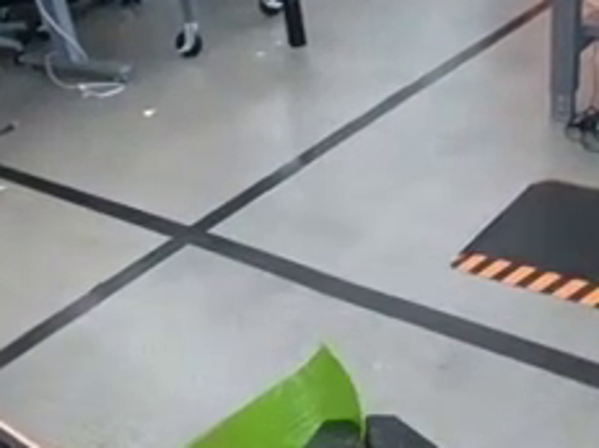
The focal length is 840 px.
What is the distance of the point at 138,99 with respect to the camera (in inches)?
135.93

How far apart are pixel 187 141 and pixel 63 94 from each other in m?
0.951

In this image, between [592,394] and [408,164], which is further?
[408,164]

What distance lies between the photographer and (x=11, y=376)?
1.970 meters

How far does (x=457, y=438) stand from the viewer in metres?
1.587

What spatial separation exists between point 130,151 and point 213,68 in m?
0.771

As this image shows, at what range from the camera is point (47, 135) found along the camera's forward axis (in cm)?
328.2

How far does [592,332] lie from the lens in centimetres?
179.1

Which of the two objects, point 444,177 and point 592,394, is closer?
point 592,394

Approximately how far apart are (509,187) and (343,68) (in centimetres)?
120.0

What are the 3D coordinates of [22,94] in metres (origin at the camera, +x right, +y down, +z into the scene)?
(-1.238, -0.570, 3.764)

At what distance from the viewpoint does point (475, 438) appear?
1.579 metres

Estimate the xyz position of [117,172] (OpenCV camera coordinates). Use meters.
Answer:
(-0.624, -0.172, 2.887)

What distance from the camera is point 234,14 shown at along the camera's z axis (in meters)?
4.268

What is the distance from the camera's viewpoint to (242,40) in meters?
3.890

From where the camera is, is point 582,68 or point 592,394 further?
point 582,68

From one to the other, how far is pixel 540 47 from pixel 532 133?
709mm

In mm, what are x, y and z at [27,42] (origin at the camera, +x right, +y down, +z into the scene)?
(-1357, -893, 4229)

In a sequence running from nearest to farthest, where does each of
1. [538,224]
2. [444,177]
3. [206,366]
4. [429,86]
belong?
[206,366] → [538,224] → [444,177] → [429,86]

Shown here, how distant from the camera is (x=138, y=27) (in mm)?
4373

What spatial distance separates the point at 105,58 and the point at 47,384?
2392mm

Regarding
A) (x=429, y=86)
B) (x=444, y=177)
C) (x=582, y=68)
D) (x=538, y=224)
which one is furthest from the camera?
(x=429, y=86)

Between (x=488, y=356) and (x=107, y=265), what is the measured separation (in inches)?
44.21
